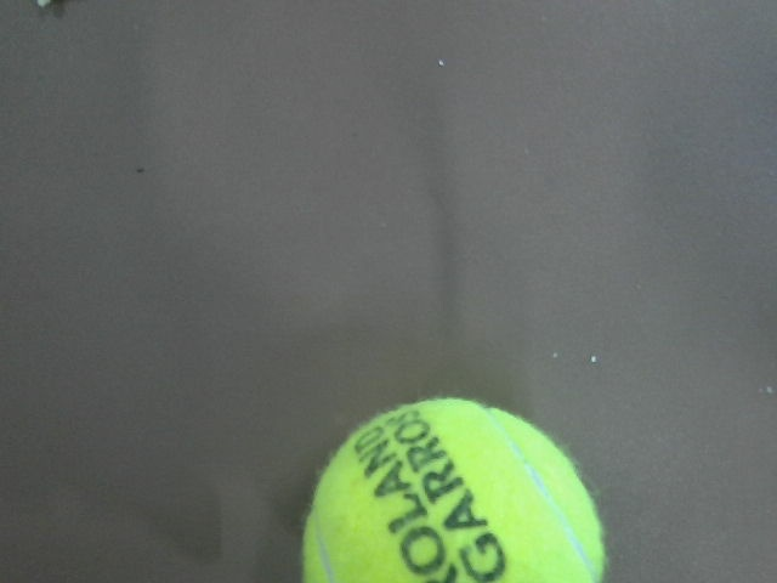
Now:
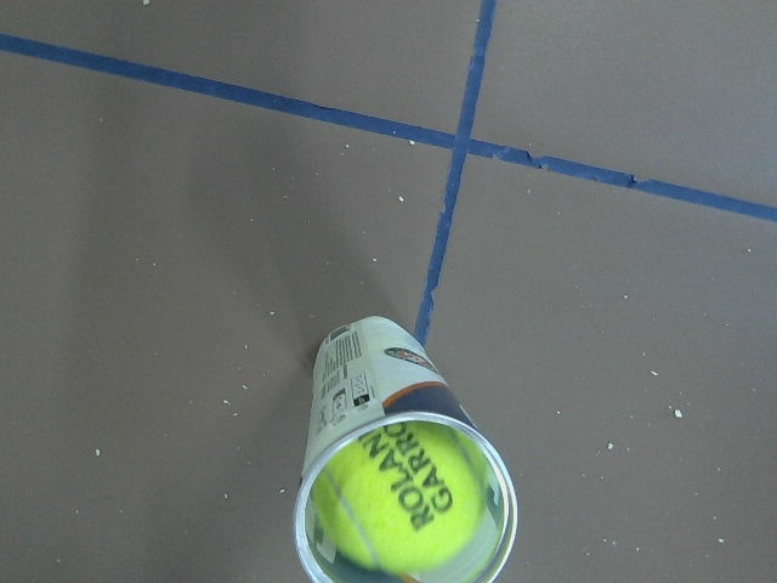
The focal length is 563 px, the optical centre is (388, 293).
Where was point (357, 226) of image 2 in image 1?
out of view
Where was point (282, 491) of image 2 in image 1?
out of view
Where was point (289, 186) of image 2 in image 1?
out of view
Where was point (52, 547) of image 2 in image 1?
out of view
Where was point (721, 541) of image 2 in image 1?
out of view
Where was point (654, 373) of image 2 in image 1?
out of view
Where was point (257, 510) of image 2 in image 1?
out of view
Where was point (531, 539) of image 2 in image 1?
out of view
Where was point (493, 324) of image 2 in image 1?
out of view
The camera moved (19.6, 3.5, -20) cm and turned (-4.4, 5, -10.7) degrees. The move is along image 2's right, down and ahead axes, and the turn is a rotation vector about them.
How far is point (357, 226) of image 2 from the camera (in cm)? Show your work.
Match in image 1: out of view, so can't triangulate
Depth ~ 38.2 cm
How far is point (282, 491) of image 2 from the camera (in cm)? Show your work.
Match in image 1: out of view, so can't triangulate
Depth ~ 40.5 cm
